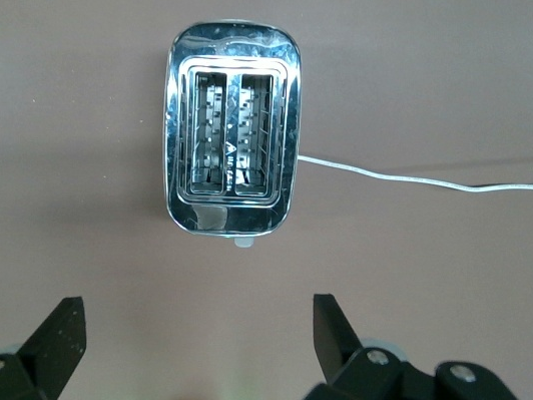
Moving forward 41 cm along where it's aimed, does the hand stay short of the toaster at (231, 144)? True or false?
False.

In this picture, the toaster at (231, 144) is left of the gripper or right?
Right.

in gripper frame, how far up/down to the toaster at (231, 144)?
Up by 4.5 cm.

